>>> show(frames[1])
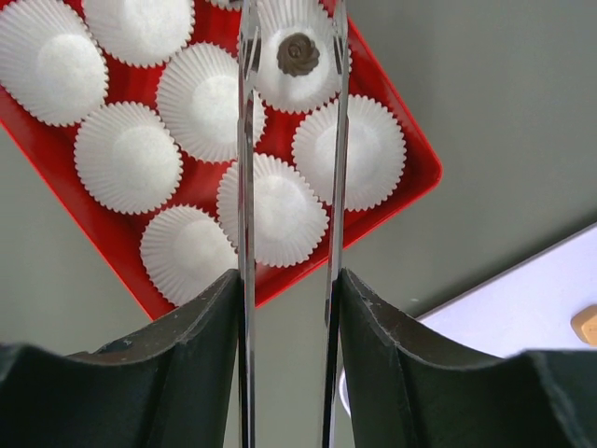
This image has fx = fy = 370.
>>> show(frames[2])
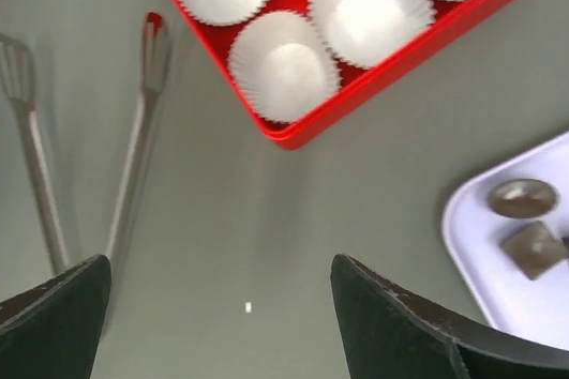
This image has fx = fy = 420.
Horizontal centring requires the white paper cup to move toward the left.
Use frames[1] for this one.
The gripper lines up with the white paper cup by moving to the left.
